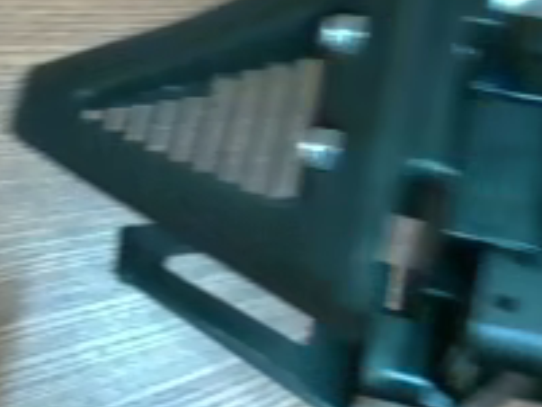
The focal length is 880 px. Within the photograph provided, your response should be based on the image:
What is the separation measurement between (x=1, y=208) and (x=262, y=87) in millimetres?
156

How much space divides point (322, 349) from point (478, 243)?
0.304ft

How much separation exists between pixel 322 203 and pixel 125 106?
0.151 ft

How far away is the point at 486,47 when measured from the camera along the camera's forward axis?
163 millimetres

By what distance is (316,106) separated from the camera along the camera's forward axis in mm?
150

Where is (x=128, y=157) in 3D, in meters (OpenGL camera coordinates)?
(-0.026, 0.008, -0.154)

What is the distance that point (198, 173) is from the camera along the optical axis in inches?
5.89

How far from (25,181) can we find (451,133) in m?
0.192

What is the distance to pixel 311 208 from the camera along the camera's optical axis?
13.9 centimetres

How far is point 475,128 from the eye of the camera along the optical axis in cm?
16.0

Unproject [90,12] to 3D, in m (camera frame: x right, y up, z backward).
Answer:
(-0.070, 0.073, -0.331)

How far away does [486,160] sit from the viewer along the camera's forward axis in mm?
158

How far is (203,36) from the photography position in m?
0.158

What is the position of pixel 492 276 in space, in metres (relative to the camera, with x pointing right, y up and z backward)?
(0.036, -0.012, -0.152)

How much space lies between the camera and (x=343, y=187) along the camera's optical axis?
0.139 meters

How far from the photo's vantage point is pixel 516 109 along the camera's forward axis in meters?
0.161

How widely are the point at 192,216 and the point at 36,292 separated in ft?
0.531

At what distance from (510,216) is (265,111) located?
45mm
